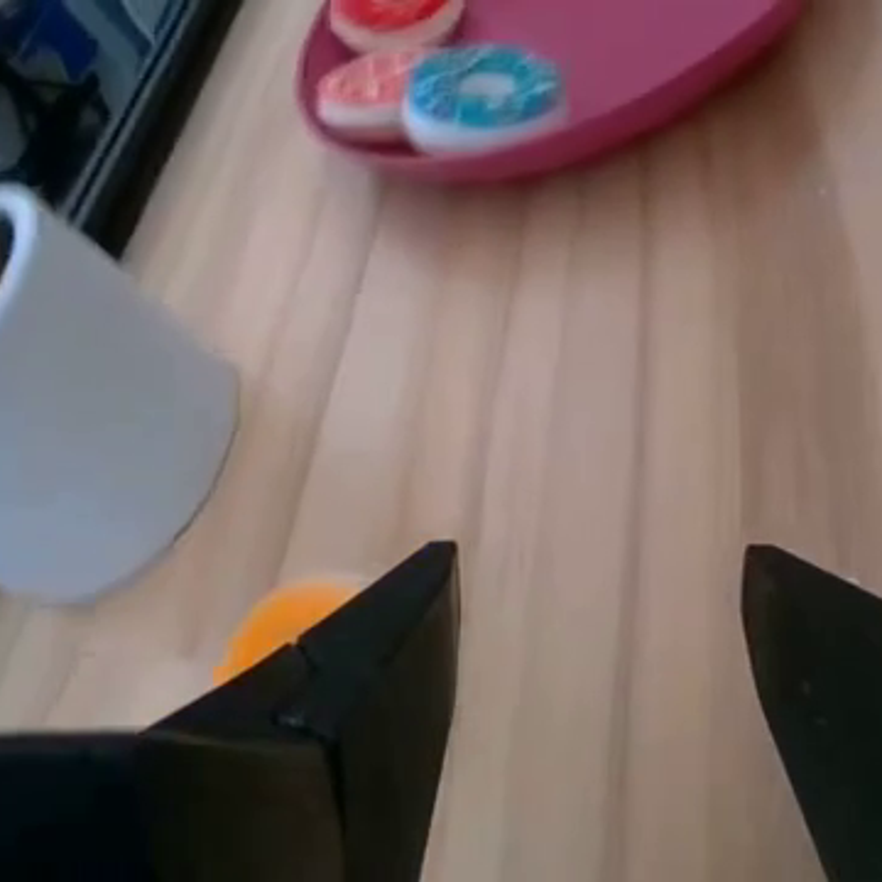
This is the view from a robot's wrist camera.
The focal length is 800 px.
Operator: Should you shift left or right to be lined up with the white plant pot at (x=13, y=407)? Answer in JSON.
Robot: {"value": "left"}
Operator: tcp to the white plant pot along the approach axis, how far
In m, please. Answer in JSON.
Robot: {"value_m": 0.078}
